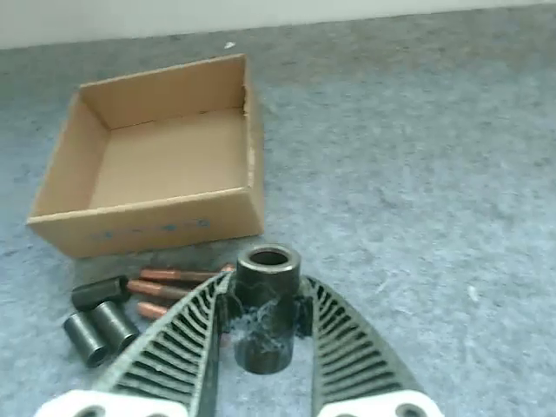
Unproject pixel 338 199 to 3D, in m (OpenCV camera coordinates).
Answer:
(0.038, -0.007, 0.293)

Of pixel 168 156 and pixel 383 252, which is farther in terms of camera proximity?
pixel 168 156

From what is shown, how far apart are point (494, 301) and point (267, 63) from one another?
0.299 meters

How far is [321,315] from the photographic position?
0.339ft

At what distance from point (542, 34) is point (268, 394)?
381 millimetres

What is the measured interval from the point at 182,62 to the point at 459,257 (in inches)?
13.39

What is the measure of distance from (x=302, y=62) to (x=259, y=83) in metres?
0.049

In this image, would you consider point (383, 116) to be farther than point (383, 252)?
Yes

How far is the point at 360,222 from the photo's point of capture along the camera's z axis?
0.914ft

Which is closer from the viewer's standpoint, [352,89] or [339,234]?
[339,234]

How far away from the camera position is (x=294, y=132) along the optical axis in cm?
34.0

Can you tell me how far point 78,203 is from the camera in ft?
1.038

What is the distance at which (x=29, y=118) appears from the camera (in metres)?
0.424

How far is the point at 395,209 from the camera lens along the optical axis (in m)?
0.280

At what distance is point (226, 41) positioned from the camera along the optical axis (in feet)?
1.420

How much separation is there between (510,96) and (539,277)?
15.9cm

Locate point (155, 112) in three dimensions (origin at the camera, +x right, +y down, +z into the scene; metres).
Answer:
(-0.124, -0.090, 0.365)

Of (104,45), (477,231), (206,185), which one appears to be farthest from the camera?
(104,45)

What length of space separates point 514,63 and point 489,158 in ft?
0.366

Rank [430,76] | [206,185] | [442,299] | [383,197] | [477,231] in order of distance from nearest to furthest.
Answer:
[442,299], [477,231], [383,197], [206,185], [430,76]

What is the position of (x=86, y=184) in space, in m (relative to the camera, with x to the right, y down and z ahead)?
(-0.169, -0.020, 0.329)

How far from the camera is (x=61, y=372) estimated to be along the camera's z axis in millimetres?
254

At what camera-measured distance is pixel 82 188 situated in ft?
1.061
